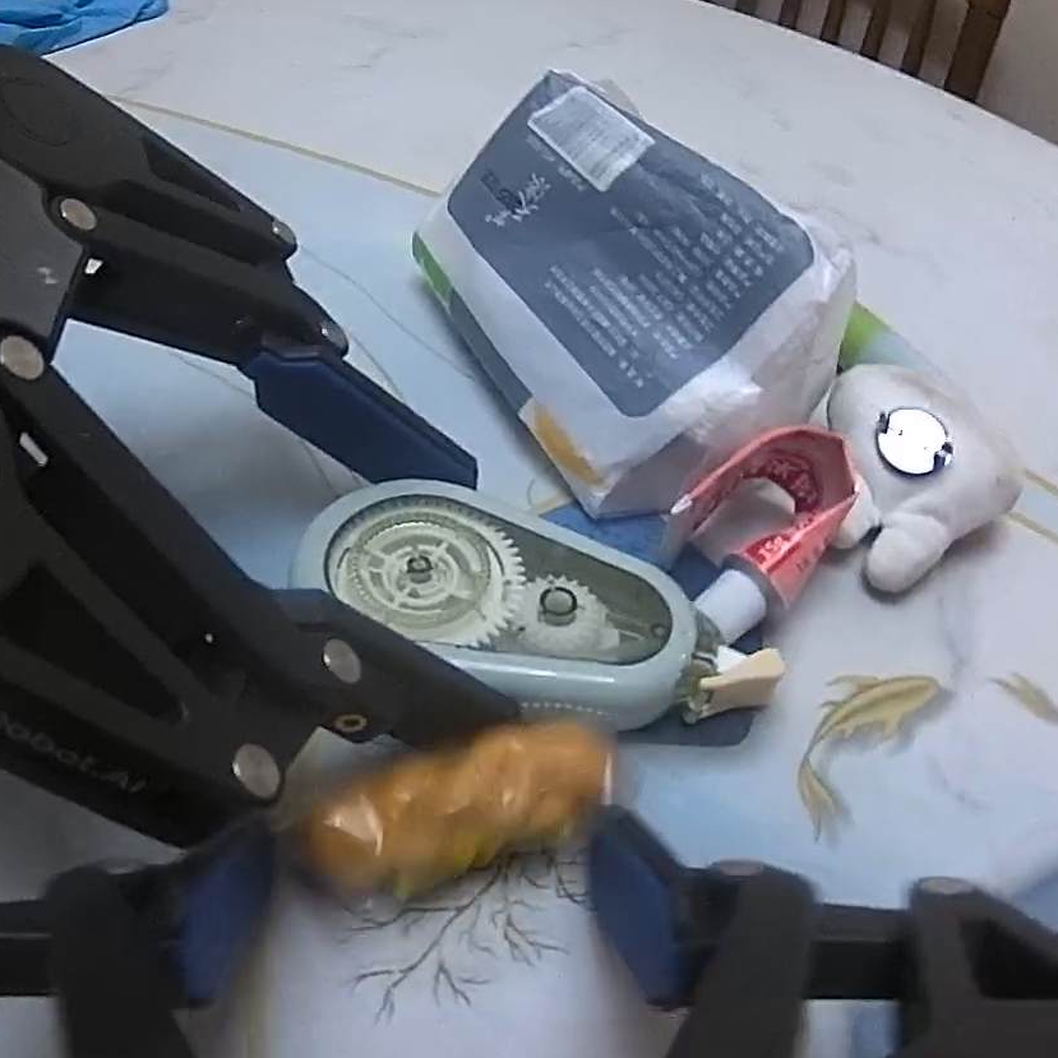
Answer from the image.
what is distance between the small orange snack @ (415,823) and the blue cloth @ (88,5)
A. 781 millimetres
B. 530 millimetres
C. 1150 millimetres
B
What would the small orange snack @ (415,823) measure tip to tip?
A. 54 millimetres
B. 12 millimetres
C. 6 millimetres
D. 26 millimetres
A
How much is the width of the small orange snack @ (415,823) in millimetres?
20 millimetres
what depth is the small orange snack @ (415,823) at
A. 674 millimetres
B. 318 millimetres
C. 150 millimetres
C
